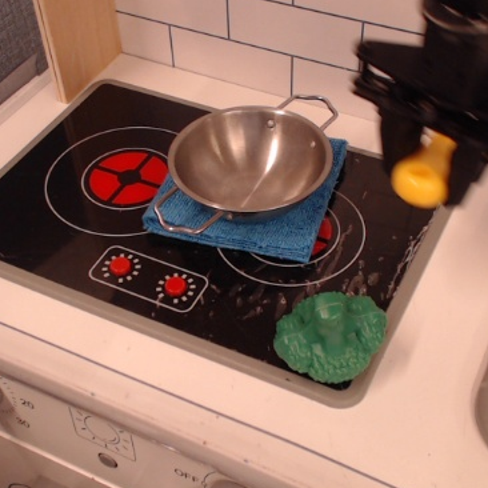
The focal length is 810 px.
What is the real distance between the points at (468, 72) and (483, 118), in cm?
3.2
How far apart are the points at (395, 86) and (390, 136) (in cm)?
2.7
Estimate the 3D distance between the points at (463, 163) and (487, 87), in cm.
3.8
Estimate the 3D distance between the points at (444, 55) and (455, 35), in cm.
2.1
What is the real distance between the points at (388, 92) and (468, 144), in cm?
4.8
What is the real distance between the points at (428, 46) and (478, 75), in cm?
2.6
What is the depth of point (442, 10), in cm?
34.5
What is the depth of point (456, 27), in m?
0.34
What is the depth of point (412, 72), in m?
0.39
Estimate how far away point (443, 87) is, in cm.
37.5
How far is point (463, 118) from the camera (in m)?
0.40
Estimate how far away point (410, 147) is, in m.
0.43
